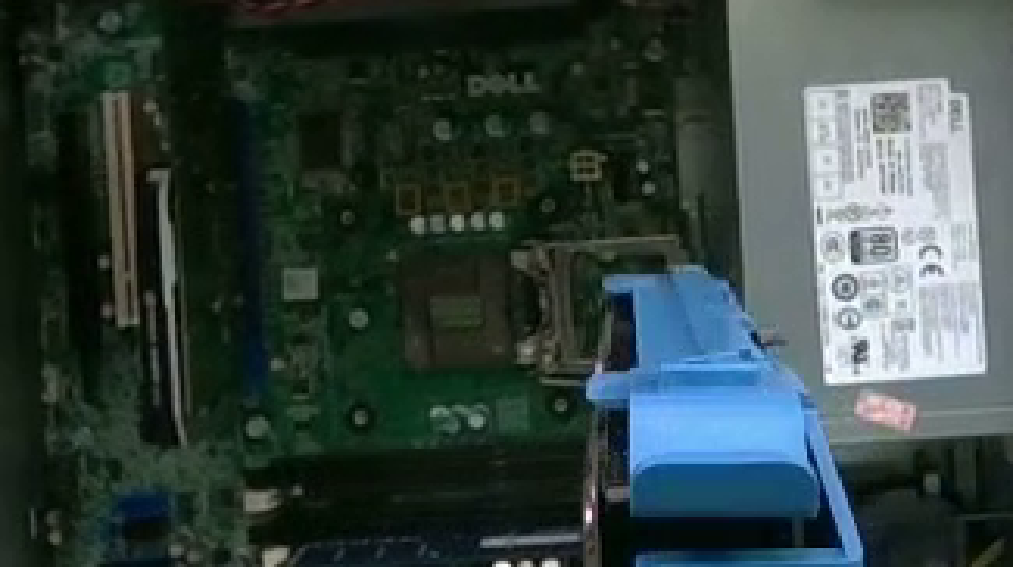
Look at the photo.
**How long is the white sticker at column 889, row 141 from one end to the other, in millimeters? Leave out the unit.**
77

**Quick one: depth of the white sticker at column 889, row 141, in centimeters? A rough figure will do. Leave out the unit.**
32

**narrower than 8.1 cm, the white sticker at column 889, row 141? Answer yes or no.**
Yes.

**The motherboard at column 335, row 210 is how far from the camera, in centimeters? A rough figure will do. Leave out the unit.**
46

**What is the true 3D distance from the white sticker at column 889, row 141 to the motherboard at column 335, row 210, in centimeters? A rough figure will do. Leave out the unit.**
23

